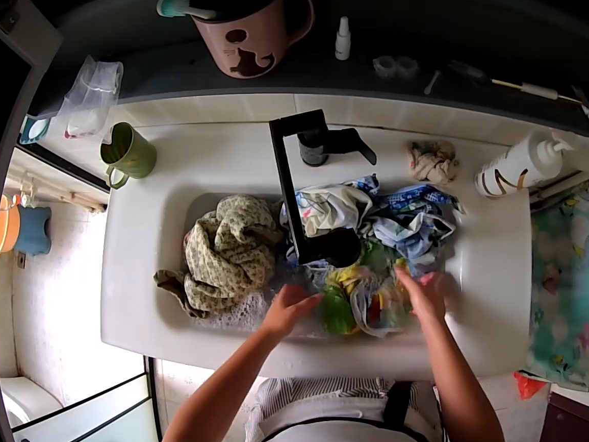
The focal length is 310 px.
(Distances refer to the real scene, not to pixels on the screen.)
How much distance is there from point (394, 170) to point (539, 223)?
24.08 inches

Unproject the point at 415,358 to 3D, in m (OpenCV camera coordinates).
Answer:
(0.213, 0.255, 0.504)

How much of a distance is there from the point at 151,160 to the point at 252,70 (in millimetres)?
393

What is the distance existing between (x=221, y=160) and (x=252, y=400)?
0.448 meters

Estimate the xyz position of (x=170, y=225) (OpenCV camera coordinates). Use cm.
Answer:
(-24.9, 0.8, 59.0)

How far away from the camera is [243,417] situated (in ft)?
1.574

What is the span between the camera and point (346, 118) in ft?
1.738

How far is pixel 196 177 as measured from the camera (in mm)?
592

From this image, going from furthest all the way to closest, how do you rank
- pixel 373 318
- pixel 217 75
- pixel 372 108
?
pixel 373 318
pixel 372 108
pixel 217 75

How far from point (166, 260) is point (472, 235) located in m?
0.597

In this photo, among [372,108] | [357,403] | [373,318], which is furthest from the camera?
[373,318]

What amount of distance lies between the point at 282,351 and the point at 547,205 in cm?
83.3

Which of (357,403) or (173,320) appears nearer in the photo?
(357,403)

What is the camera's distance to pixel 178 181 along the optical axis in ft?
1.954

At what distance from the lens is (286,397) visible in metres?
0.421

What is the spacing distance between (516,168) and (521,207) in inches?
6.43

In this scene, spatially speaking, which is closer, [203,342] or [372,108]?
[372,108]

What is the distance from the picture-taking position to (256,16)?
0.236 m

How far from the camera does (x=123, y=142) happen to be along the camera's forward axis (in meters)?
0.559

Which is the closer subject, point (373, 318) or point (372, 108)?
point (372, 108)

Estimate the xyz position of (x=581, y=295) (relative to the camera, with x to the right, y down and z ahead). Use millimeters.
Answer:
(717, 199, 528)

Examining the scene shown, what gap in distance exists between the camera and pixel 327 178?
1.848 ft

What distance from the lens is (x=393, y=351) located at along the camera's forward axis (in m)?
0.520
